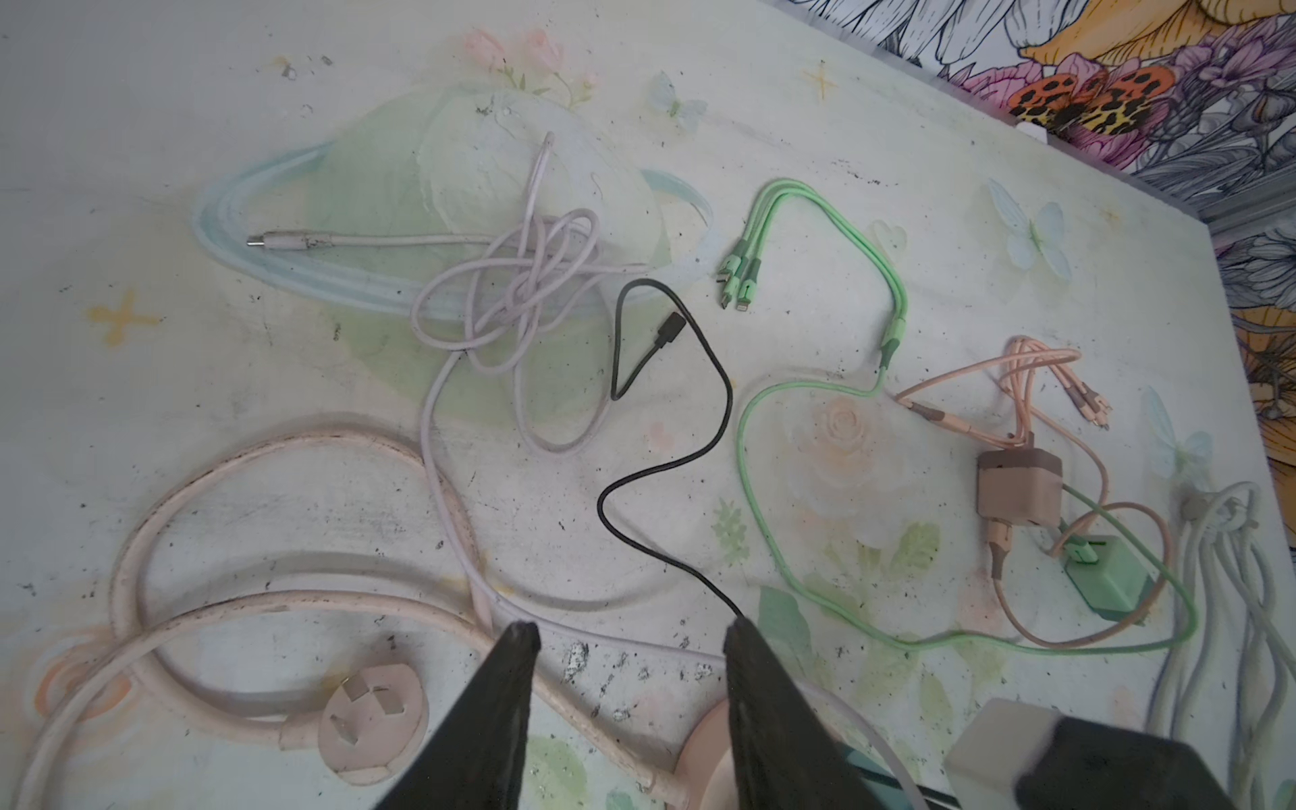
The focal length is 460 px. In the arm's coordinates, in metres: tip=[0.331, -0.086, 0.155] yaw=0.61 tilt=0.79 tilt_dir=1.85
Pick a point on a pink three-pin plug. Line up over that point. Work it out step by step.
Pink three-pin plug: at (372, 723)
Going straight down, the gripper lands at: (536, 578)
Offset right in the image ≈ -0.063 m
Offset up in the image ≈ -0.043 m
Image right, in the arm's axes = (cos(yaw), sin(yaw)) = (cos(0.61), sin(0.61)) = (0.820, 0.573)
Image up, in the arm's axes = (-sin(yaw), cos(yaw)) = (-0.573, 0.820)
Move = offset right * image right + offset up * image up = -0.063 * (0.820, 0.573) + (-0.043) * (-0.573, 0.820) = (-0.027, -0.071) m
Target = tip + move = (0.331, -0.086) + (-0.027, -0.071) = (0.304, -0.157) m
Distance to move = sqrt((-0.027)^2 + (-0.071)^2) = 0.076 m
Lined up before the move (within 0.02 m)? 0.076 >= 0.02, so no
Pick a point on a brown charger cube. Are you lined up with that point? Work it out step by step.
Brown charger cube: at (1016, 483)
Going straight down, the gripper lands at: (536, 578)
Offset right in the image ≈ 0.318 m
Offset up in the image ≈ 0.046 m
Image right, in the arm's axes = (cos(yaw), sin(yaw)) = (cos(0.61), sin(0.61)) = (0.820, 0.573)
Image up, in the arm's axes = (-sin(yaw), cos(yaw)) = (-0.573, 0.820)
Move = offset right * image right + offset up * image up = 0.318 * (0.820, 0.573) + 0.046 * (-0.573, 0.820) = (0.234, 0.220) m
Target = tip + move = (0.331, -0.086) + (0.234, 0.220) = (0.565, 0.134) m
Distance to move = sqrt(0.234^2 + 0.220^2) = 0.321 m
Lined up (within 0.02 m)? 0.321 >= 0.02, so no
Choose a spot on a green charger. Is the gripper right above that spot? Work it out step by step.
Green charger: at (1108, 574)
Going straight down, the gripper lands at: (536, 578)
Offset right in the image ≈ 0.404 m
Offset up in the image ≈ -0.012 m
Image right, in the arm's axes = (cos(yaw), sin(yaw)) = (cos(0.61), sin(0.61)) = (0.820, 0.573)
Image up, in the arm's axes = (-sin(yaw), cos(yaw)) = (-0.573, 0.820)
Move = offset right * image right + offset up * image up = 0.404 * (0.820, 0.573) + (-0.012) * (-0.573, 0.820) = (0.338, 0.222) m
Target = tip + move = (0.331, -0.086) + (0.338, 0.222) = (0.669, 0.136) m
Distance to move = sqrt(0.338^2 + 0.222^2) = 0.404 m
Lined up (within 0.02 m)? 0.404 >= 0.02, so no
